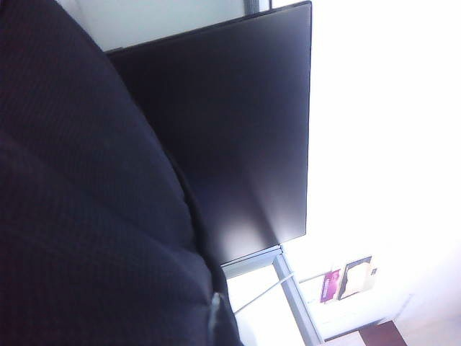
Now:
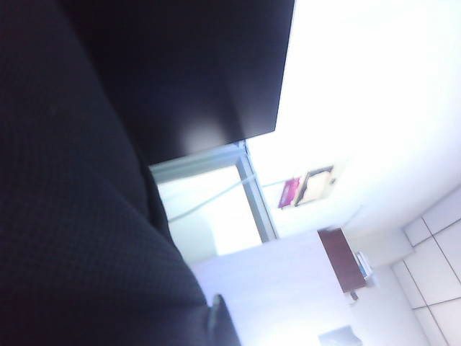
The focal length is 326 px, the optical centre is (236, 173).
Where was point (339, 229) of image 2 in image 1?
[391, 322]
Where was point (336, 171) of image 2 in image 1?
[376, 262]
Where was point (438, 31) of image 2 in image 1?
[444, 132]
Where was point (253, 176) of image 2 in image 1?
[291, 275]
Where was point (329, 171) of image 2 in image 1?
[368, 262]
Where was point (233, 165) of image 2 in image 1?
[270, 264]
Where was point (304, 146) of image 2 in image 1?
[337, 240]
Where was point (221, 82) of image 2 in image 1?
[253, 199]
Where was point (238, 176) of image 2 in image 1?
[276, 275]
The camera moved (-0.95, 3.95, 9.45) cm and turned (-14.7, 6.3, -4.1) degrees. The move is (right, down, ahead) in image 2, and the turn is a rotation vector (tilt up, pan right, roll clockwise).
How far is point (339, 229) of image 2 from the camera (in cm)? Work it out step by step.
Same point in image 1: (391, 322)
Lens distortion: small
Corrected for the turn = (391, 322) rotated by (14.7, -6.3, 4.1) degrees = (332, 234)
Disparity in x = 332 - 339 = -7 px, too small to triangulate
Estimated depth: about 176.7 cm
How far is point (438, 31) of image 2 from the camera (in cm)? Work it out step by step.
Same point in image 1: (444, 132)
Lens distortion: small
Corrected for the turn = (444, 132) rotated by (14.7, -6.3, 4.1) degrees = (412, 62)
Disparity in y = 62 - 31 = 31 px
Pixels from centre = 62 - 173 = -111 px
Depth = (focal length * move down - pixels from centre * move ahead) / disparity = (326 * 3.95 - (-111) * 9.45) / 31 = (1287.7 - (-1048.95)) / 31 = 2336.65 / 31 = 75.4 cm
